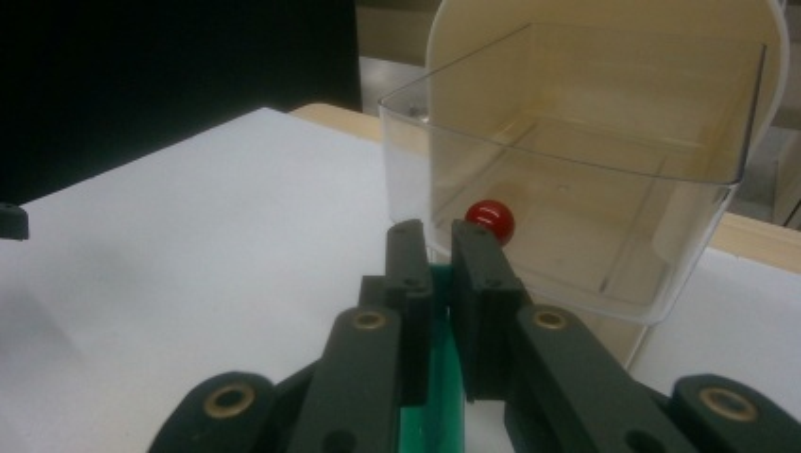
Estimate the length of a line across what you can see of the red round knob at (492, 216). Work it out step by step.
Actual size ≈ 1.6 cm
Edge pixels: (472, 203), (513, 231)
Size in the image = √((513 − 472)² + (231 − 203)²) = 50 px
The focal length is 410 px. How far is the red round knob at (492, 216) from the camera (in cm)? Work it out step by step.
Depth = focal length × actual size / size in the image = 410 × 1.6 / 50 = 13.1 cm
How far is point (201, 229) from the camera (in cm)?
38.5
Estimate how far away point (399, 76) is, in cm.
192.4
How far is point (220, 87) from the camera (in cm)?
102.1
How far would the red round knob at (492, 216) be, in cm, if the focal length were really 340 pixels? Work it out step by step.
Depth = focal length × actual size / size in the image = 340 × 1.6 / 50 = 10.9 cm
